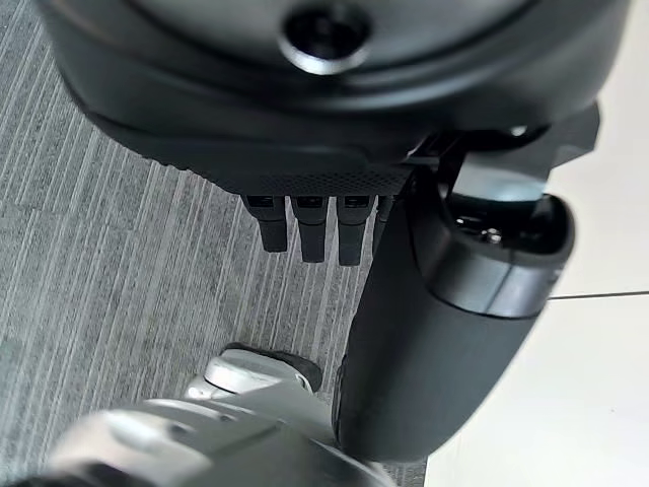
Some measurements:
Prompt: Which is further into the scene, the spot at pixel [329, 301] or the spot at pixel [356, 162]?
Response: My answer is the spot at pixel [329, 301].

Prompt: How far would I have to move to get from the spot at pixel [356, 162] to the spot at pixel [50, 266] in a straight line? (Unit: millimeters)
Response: 648 mm or so.

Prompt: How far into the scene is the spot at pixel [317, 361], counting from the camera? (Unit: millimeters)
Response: About 577 mm.

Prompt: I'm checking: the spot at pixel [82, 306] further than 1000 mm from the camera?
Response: No

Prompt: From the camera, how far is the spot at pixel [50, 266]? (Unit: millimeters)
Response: It's about 499 mm away.

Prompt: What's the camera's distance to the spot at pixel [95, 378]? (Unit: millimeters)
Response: The depth is 501 mm.

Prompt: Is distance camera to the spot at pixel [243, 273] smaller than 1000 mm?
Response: Yes

